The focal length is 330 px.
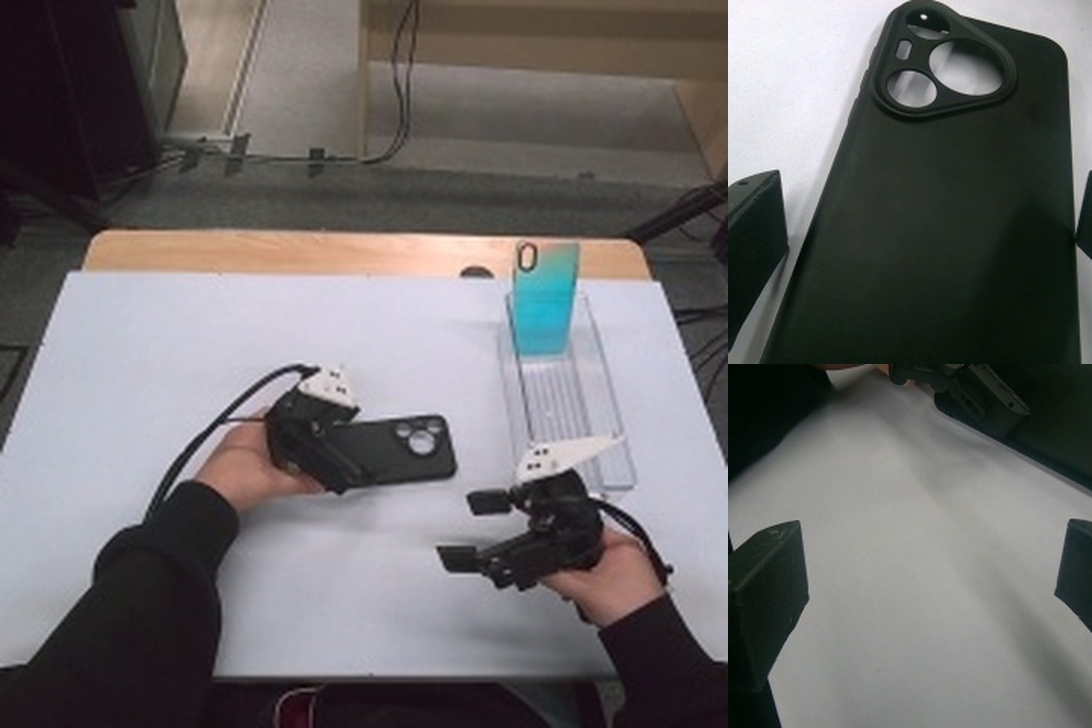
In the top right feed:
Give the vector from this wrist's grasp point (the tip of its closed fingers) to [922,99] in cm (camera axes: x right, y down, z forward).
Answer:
(0.0, -3.4, 1.4)

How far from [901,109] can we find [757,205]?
0.188ft

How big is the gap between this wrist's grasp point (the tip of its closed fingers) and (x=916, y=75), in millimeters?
47

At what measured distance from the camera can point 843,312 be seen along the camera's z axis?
0.266 feet

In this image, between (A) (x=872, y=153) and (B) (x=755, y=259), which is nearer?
(B) (x=755, y=259)

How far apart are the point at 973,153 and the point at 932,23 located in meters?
0.07

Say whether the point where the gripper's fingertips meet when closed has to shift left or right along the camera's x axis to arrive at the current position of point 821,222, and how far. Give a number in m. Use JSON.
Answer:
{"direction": "left", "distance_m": 0.030}

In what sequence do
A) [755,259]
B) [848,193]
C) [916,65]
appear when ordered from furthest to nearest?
[916,65] → [848,193] → [755,259]

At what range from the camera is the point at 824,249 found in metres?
0.09

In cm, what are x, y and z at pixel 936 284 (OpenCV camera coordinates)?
(0.7, 2.7, 8.8)

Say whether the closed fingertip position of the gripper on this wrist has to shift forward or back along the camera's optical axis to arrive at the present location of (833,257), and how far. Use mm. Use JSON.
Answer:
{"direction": "back", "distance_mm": 25}

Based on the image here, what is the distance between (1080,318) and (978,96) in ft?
0.26

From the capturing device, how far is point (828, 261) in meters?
0.09

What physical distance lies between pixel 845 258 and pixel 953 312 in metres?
0.03

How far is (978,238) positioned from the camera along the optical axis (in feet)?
0.31

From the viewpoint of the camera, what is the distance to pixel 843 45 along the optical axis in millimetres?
137

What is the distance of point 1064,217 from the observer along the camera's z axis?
4.04 inches

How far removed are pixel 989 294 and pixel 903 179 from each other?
40 millimetres

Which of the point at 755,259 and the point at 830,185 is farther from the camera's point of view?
the point at 830,185

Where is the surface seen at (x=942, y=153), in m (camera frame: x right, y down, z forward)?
(0.010, -0.009, 0.106)

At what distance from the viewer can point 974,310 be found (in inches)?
3.39

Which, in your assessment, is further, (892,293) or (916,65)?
(916,65)

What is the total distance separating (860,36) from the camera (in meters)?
0.14

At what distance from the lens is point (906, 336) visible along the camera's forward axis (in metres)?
0.08

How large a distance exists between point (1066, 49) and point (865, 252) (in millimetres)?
135

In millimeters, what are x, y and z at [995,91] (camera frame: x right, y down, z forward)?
(31, -33, 120)

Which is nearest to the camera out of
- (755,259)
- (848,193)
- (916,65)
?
(755,259)
